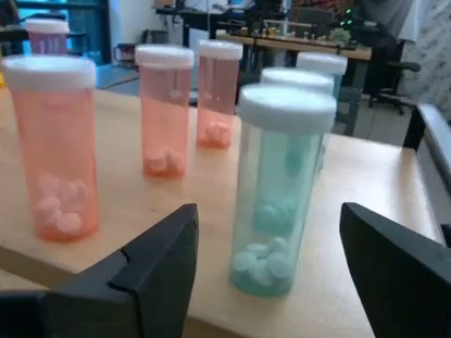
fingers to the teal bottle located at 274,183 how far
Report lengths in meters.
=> 0.016 meters.
